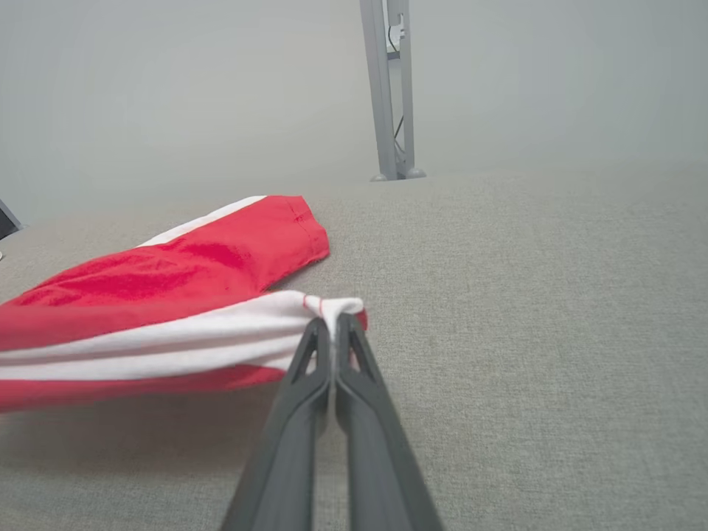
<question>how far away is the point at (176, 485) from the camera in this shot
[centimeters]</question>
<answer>20.6 centimetres</answer>
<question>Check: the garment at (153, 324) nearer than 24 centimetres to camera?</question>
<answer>yes</answer>
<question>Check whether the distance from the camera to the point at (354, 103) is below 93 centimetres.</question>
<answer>yes</answer>
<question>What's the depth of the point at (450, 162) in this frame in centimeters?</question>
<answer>76.0 centimetres</answer>
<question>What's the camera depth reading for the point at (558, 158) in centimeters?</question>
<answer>72.4 centimetres</answer>
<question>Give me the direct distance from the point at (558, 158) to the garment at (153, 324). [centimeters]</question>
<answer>78.7 centimetres</answer>
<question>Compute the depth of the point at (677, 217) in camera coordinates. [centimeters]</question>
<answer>33.5 centimetres</answer>
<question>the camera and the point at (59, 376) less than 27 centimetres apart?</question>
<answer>yes</answer>
